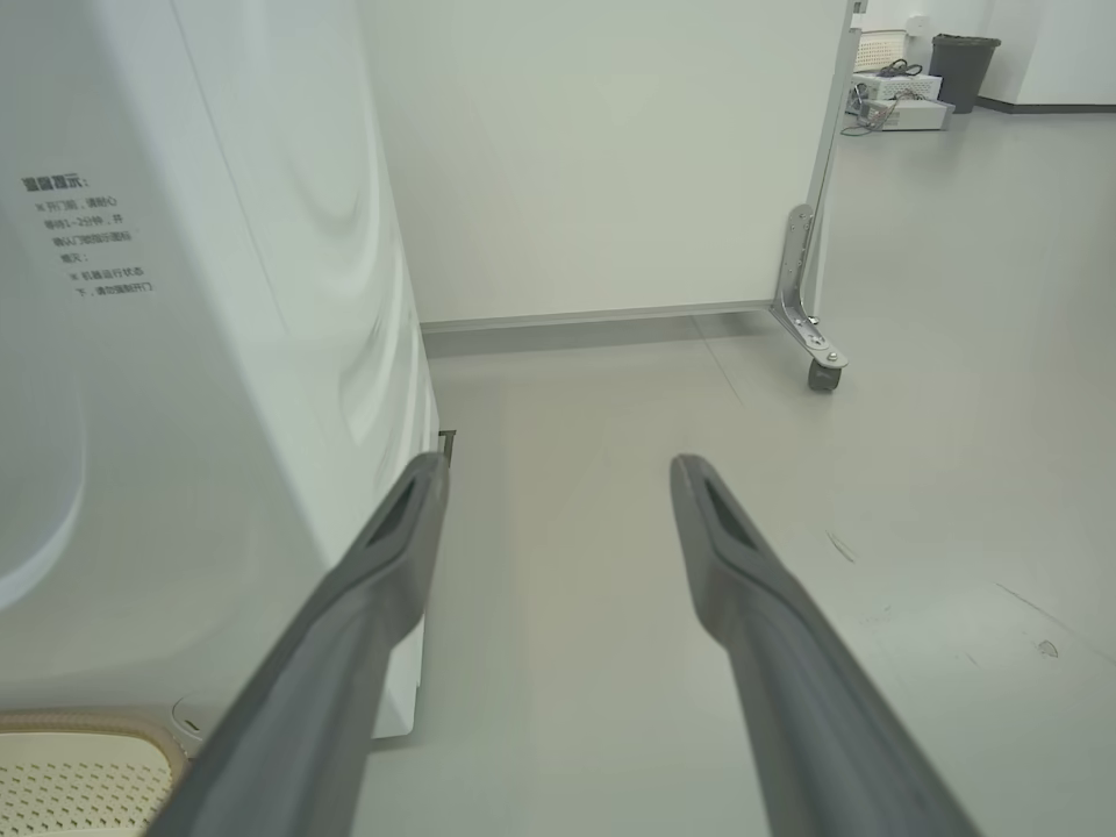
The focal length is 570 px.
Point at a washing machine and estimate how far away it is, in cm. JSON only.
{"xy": [115, 416], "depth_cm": 25.3}
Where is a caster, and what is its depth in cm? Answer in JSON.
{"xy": [823, 376], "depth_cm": 88.8}
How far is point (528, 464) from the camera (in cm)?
79.3
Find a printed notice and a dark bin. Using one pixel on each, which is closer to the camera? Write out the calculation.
Printed notice: at (79, 216), depth ~ 20.0 cm
Dark bin: at (963, 54), depth ~ 299.4 cm
Comparison: 20.0 < 299.4
Closer: printed notice
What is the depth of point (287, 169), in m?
0.319
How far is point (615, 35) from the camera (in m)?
0.730
